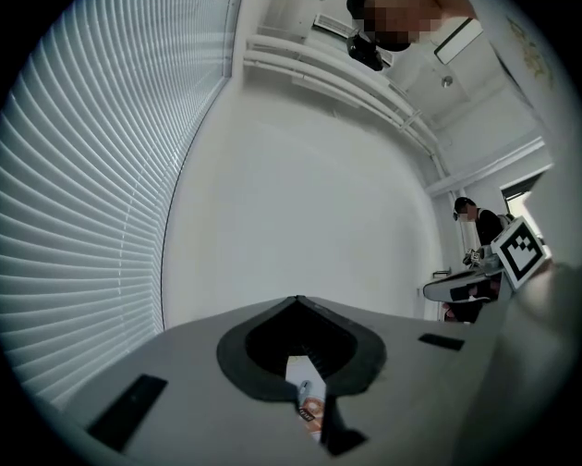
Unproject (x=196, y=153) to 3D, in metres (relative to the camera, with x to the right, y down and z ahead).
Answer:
(-0.437, -0.367, 0.516)

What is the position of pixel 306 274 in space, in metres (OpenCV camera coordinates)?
(0.087, 0.236, 0.775)

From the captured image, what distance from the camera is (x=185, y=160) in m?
0.442

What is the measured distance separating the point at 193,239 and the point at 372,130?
218.9cm

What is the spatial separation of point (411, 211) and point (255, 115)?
1821 millimetres

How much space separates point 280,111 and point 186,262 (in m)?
1.360

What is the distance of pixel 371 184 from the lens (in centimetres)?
111.3

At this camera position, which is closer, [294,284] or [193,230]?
[193,230]

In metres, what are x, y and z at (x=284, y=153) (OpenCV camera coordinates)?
(-0.044, -0.564, 0.911)

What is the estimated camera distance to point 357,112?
1426 mm

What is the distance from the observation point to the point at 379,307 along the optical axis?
0.873m

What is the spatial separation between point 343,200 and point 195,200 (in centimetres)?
92.7

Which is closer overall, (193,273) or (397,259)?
(193,273)

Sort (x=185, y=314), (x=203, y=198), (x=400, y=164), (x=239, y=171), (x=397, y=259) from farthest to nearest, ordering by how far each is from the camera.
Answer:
(x=400, y=164)
(x=397, y=259)
(x=239, y=171)
(x=203, y=198)
(x=185, y=314)

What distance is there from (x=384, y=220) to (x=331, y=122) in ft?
3.620

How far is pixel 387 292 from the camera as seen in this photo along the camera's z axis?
922mm

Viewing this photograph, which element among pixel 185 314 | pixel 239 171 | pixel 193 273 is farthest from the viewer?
pixel 239 171

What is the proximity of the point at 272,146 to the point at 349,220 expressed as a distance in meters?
0.764

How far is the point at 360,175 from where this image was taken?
3.584 feet

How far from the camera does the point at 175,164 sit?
1.260ft

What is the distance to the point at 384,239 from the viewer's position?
102.1 centimetres

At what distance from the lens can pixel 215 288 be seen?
624 mm

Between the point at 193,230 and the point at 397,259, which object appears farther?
the point at 397,259
